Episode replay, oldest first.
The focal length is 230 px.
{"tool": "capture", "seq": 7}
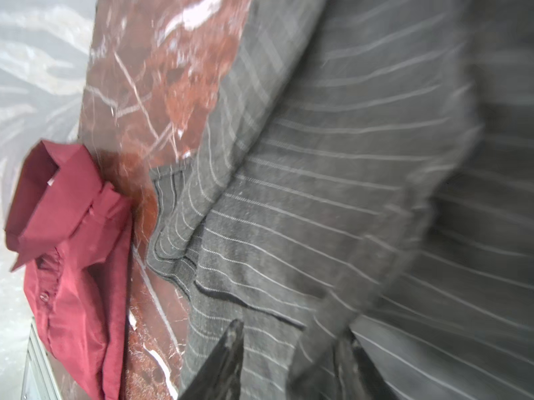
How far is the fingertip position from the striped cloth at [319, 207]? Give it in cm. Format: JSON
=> {"answer_cm": 5.6}
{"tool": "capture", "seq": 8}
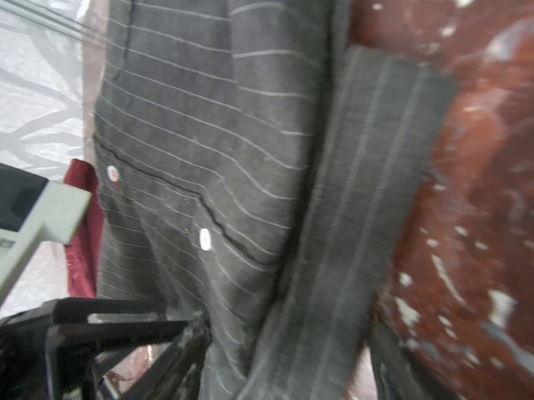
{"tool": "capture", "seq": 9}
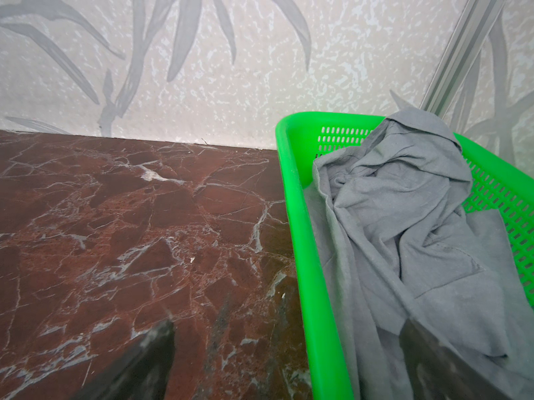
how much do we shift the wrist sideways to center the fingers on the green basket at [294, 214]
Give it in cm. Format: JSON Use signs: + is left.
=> {"left_cm": -0.9}
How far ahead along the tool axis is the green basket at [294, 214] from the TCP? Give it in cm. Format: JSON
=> {"answer_cm": 7.8}
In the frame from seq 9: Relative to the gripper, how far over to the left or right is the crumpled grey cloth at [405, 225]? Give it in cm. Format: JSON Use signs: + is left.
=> {"left_cm": -13.6}
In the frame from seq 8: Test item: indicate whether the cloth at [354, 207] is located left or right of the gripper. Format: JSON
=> {"answer": "right"}
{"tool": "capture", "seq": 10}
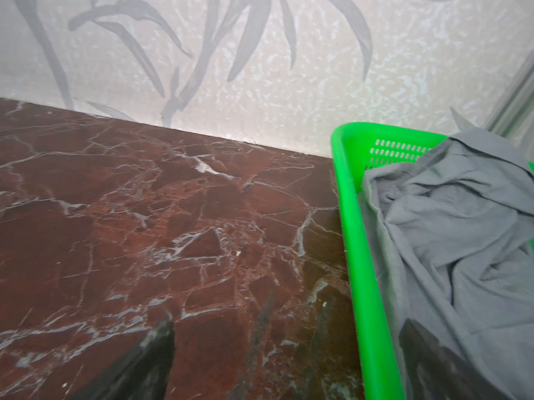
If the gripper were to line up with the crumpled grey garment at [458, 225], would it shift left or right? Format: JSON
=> {"answer": "right"}
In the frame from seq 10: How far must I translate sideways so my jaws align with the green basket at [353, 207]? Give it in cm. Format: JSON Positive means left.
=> {"left_cm": -5.5}
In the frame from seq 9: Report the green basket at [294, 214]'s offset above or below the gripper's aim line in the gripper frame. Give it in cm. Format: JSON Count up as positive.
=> {"up_cm": 0.7}
